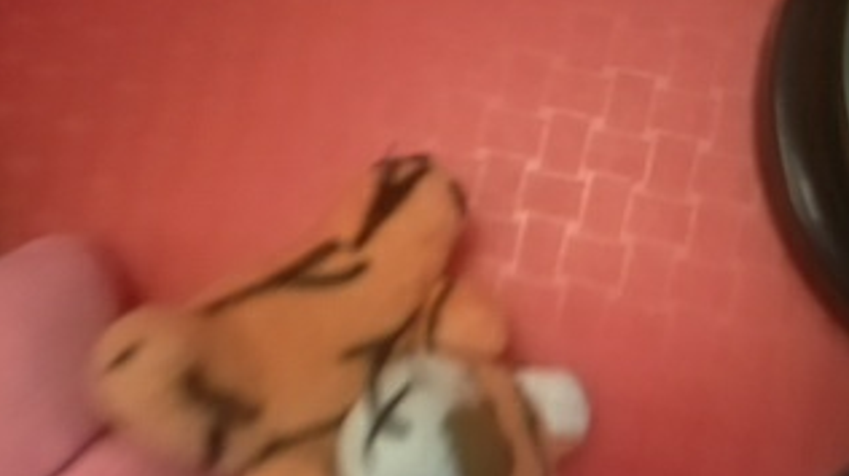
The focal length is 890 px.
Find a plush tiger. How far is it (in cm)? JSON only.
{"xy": [235, 383], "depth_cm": 10.5}
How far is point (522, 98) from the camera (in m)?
0.140
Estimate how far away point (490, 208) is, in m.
0.139
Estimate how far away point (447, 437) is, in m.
0.103
